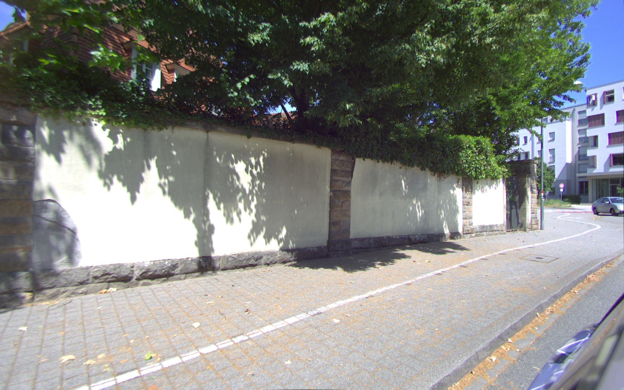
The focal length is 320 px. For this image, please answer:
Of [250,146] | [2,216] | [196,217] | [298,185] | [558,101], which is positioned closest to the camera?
[2,216]

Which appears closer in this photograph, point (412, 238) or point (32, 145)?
point (32, 145)

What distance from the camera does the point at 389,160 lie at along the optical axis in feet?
26.2

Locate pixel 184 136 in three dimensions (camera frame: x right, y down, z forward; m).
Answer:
(-1.97, -0.83, 5.14)

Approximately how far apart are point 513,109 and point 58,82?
12531 millimetres

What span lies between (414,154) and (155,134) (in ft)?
20.2

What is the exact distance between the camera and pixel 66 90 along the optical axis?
14.0 ft

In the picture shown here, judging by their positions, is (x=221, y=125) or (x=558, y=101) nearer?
(x=221, y=125)

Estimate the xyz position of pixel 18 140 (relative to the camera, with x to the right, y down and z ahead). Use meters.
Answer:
(-3.50, -0.60, 3.90)

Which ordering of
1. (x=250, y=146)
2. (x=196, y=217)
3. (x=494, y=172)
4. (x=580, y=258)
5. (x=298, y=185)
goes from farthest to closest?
(x=494, y=172)
(x=580, y=258)
(x=298, y=185)
(x=250, y=146)
(x=196, y=217)

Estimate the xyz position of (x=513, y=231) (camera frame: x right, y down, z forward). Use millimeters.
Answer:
(7842, 1473, 12336)

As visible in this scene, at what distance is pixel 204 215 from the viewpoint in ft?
17.4

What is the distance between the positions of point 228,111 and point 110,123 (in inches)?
78.3

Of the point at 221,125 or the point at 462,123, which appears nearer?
the point at 221,125

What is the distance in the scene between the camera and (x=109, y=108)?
14.6 ft

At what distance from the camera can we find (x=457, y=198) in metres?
9.90

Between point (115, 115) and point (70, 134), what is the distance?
0.58 meters

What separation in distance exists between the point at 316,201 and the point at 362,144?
1.71 m

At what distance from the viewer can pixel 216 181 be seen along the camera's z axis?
544cm

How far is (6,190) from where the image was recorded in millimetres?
3842

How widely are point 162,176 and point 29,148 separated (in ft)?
5.13

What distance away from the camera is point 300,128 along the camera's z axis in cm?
728

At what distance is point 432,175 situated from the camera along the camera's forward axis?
9145mm
